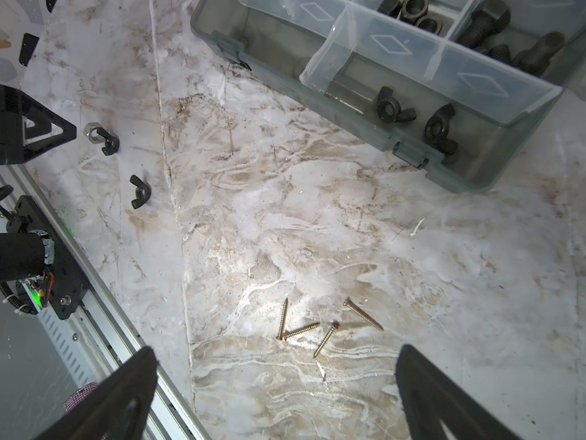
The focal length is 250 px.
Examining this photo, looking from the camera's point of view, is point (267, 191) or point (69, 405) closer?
point (267, 191)

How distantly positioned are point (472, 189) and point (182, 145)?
29.4cm

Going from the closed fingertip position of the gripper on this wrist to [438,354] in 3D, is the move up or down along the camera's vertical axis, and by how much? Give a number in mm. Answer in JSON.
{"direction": "down", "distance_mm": 58}

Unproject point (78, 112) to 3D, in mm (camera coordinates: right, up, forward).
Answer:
(-327, 153, 353)

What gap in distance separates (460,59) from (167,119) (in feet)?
0.999

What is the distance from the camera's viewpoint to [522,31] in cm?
20.5

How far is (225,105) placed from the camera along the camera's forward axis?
0.927ft

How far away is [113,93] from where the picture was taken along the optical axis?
0.333 m

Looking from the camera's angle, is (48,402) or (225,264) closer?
(225,264)

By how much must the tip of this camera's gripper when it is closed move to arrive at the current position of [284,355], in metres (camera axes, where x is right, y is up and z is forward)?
(-0.003, -0.081, 0.161)

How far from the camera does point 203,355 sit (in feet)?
0.925

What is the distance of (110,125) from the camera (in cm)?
33.4

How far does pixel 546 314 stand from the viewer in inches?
7.94

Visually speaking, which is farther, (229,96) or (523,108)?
(229,96)

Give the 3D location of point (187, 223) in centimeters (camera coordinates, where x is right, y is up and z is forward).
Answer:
(-12.9, -0.4, 29.3)

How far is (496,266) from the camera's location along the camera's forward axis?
0.691 feet

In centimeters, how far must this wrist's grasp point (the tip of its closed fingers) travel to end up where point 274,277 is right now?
16.7

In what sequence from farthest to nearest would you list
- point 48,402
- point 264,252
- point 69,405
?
point 48,402 → point 69,405 → point 264,252

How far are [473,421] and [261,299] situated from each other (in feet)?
0.715

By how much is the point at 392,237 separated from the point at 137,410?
0.698ft

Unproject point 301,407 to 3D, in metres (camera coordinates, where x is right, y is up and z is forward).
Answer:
(0.008, -0.176, 0.249)

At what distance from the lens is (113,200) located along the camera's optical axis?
32.8 centimetres

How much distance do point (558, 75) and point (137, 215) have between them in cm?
41.7

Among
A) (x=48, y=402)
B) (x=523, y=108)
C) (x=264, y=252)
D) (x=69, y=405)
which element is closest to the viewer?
(x=523, y=108)

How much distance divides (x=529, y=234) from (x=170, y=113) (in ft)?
1.253

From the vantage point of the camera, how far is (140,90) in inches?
12.58

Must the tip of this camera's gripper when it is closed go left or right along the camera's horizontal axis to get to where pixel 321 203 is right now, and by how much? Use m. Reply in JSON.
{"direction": "right", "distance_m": 0.035}
